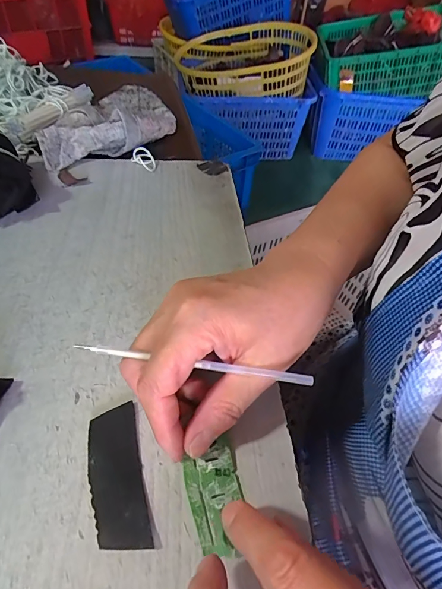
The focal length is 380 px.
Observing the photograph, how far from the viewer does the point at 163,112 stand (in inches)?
18.78

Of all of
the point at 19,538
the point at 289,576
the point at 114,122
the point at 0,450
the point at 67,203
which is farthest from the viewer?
the point at 114,122

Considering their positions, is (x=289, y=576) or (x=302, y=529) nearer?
(x=289, y=576)

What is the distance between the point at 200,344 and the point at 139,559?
0.10m

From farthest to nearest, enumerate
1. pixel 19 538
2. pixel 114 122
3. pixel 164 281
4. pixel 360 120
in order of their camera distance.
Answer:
pixel 360 120 → pixel 114 122 → pixel 164 281 → pixel 19 538

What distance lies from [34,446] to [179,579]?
102 mm

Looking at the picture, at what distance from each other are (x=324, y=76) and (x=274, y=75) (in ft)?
0.95

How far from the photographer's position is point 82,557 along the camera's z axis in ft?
0.58

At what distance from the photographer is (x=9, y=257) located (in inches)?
11.83

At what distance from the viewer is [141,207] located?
35.6 centimetres

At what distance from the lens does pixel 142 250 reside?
1.043 ft

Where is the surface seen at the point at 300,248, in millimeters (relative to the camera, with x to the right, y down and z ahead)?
(50, -29, 238)

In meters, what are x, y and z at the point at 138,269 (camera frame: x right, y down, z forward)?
(-0.066, -0.020, 0.301)

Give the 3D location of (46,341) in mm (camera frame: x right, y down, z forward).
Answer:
(-117, 32, 253)

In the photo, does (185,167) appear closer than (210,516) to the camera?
No

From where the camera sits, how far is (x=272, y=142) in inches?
72.30

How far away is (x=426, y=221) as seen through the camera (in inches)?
8.24

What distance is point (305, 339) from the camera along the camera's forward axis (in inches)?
8.11

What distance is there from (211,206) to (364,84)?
1.69 metres

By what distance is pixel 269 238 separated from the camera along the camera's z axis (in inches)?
40.78

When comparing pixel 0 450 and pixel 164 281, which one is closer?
pixel 0 450

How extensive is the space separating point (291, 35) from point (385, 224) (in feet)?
6.51

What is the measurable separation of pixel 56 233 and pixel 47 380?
0.14m
